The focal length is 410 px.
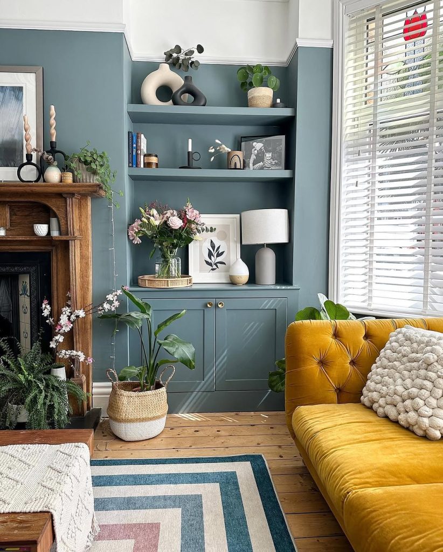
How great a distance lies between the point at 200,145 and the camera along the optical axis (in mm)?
3188

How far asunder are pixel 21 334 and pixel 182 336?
1.09 metres

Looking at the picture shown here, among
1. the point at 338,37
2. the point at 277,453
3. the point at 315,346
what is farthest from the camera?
the point at 338,37

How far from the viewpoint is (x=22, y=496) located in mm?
1288

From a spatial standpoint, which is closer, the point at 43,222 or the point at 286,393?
the point at 286,393

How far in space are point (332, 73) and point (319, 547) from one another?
2.84 m

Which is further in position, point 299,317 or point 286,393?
point 299,317

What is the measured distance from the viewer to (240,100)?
10.4ft

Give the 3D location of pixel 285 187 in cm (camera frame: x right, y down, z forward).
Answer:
(49, -68, 321)

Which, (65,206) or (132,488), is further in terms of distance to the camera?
(65,206)

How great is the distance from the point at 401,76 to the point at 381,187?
71 centimetres

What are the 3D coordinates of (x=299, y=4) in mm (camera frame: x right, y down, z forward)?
(534, -1863, 2844)

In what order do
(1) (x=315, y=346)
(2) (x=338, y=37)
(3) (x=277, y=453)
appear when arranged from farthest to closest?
(2) (x=338, y=37), (3) (x=277, y=453), (1) (x=315, y=346)

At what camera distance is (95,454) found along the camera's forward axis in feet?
7.78

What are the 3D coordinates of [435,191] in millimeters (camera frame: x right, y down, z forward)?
(1327, -522, 2570)

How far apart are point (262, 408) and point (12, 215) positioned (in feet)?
7.08

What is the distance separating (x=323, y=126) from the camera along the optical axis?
9.62ft

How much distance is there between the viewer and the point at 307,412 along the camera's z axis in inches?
74.0

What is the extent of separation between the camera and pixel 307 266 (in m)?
2.98

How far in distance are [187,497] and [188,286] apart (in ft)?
4.54

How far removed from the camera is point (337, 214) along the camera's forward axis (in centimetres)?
292

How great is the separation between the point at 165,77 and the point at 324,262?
173cm

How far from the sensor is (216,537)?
170 centimetres
